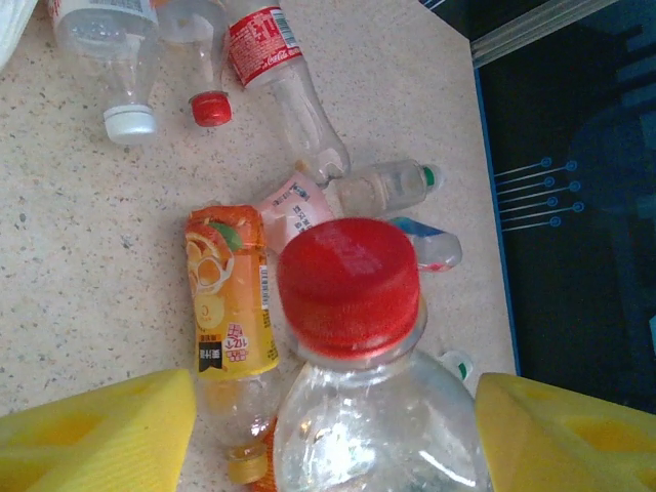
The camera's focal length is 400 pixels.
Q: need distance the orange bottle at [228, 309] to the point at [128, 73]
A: roughly 17.5cm
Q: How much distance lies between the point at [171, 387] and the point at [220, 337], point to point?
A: Just about 20.5cm.
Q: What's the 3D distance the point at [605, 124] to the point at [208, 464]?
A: ~75.1cm
